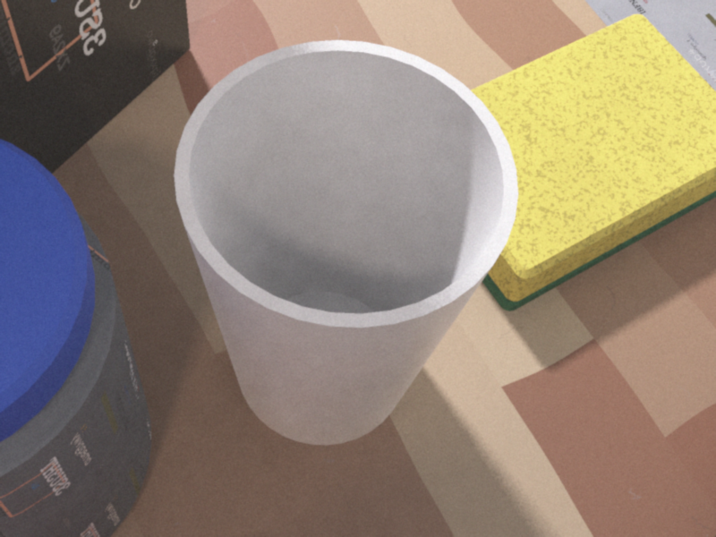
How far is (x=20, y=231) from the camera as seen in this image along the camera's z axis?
0.633 feet

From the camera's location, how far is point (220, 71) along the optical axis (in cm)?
35.0

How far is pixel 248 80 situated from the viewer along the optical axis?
0.730 ft

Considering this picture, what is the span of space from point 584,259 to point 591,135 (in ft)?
0.13

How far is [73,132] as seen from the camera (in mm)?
320

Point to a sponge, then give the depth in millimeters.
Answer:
[598, 153], 316 millimeters

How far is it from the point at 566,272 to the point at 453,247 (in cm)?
7.7

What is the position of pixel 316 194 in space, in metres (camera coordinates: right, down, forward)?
(-0.011, -0.020, 0.268)

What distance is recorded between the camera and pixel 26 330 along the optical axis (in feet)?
0.60

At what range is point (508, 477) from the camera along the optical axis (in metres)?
0.29

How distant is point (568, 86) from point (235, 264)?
0.438 ft

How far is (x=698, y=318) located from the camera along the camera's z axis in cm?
31.9

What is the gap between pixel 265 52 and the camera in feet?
1.17

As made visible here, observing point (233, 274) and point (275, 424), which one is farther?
point (275, 424)

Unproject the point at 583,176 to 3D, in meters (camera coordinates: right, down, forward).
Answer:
(0.070, -0.029, 0.311)

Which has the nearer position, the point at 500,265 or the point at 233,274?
the point at 233,274

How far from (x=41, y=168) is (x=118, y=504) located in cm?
9.7

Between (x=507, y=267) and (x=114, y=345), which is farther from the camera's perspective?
(x=507, y=267)
